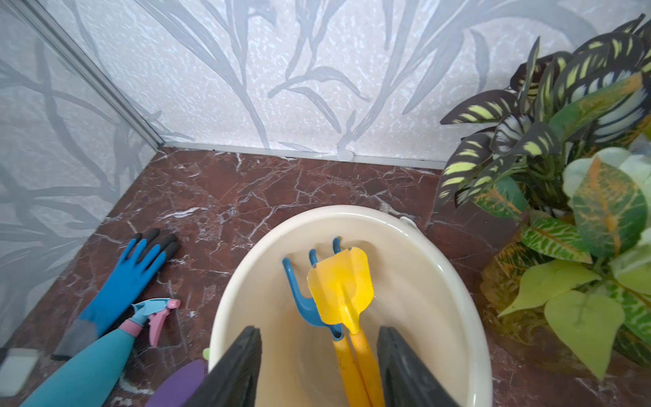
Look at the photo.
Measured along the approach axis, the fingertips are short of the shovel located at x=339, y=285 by 13.3 cm.
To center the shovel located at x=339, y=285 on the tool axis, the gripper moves 2.3 cm to the right and 10.5 cm down.
